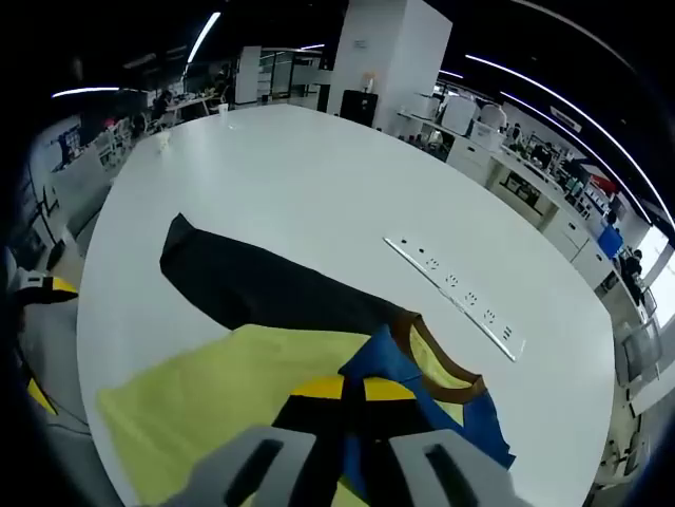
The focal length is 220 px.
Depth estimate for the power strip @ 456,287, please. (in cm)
Approx. 31.4 centimeters.
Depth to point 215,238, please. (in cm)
Approx. 30.1 centimeters.
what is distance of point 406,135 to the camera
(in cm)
Approx. 227.7 centimeters.
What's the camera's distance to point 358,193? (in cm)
Approx. 44.5 centimeters.
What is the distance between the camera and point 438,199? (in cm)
Approx. 49.7 centimeters.
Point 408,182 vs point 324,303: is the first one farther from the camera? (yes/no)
Yes.
